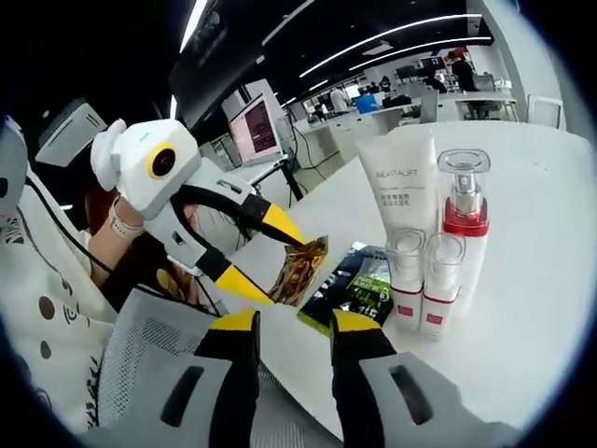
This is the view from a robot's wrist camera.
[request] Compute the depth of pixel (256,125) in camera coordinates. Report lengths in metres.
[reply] 0.649 metres
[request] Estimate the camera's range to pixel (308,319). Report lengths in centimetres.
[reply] 24.1 centimetres
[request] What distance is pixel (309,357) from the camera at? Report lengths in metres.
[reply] 0.193 metres
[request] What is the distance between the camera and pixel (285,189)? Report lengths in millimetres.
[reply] 1995 millimetres
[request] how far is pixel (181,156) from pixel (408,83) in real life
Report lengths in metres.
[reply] 5.311 metres
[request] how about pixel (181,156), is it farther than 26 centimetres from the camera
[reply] no
